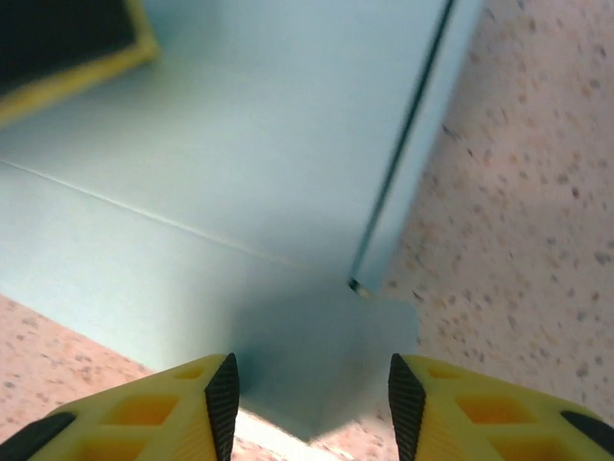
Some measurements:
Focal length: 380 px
Estimate how far from the lens the paper box seen at column 317, row 347 is. No need to be exact. -> 4 inches
the depth at the spot at pixel column 279, row 202? No need to be exact. -> 4 inches
what depth is the spot at pixel column 268, row 331 at
No need to be exact. -> 4 inches
From the camera, how far is the spot at pixel column 239, row 406? No need to be exact. -> 4 inches
If I'm looking through this camera, how far away is the spot at pixel column 411, row 428? No need to be exact. -> 3 inches
How long would a straight line from the spot at pixel column 208, row 129 to the paper box seen at column 317, row 347 be? No need to be exact. -> 3 inches
